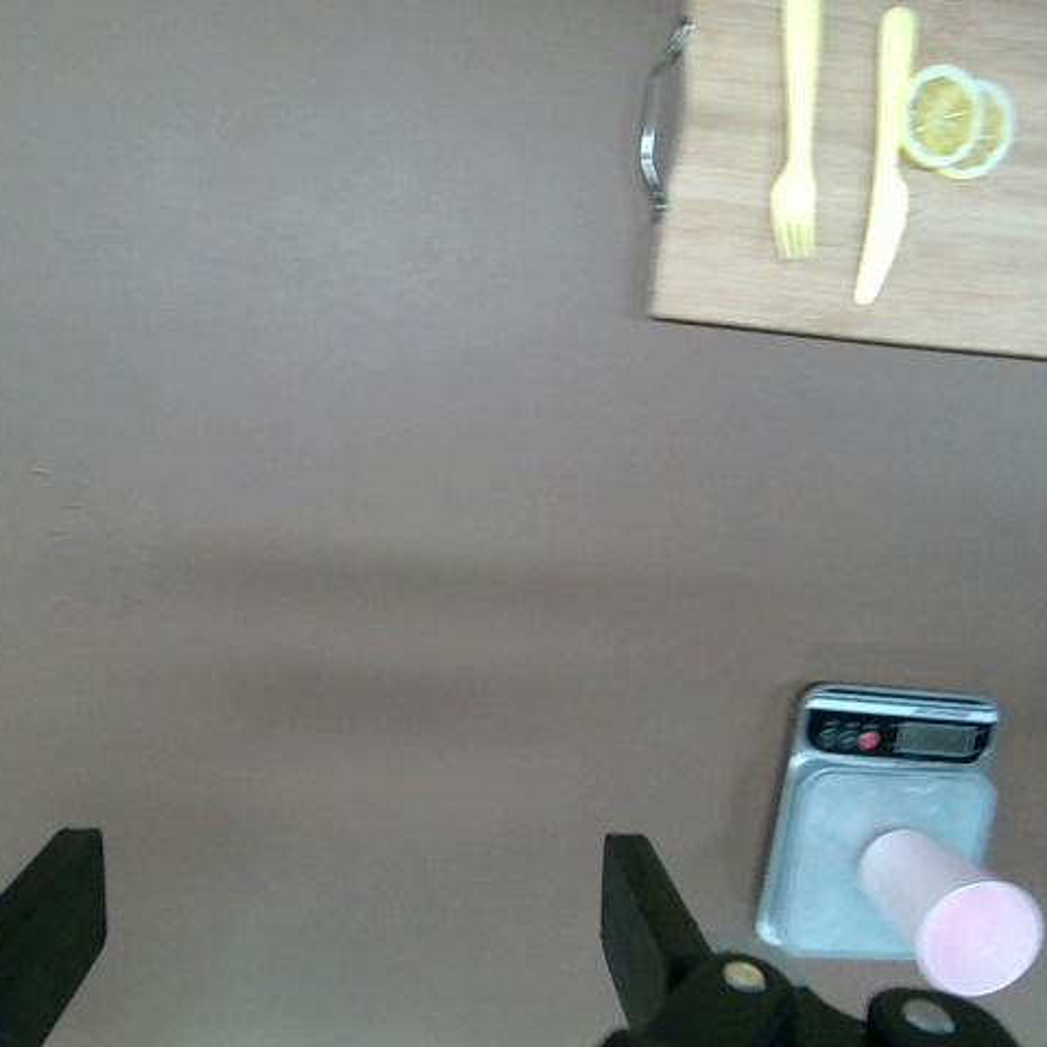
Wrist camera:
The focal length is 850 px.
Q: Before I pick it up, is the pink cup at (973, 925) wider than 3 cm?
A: yes
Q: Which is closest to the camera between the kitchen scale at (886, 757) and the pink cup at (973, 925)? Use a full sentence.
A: Of the kitchen scale at (886, 757) and the pink cup at (973, 925), the one in front from the camera's view is the pink cup.
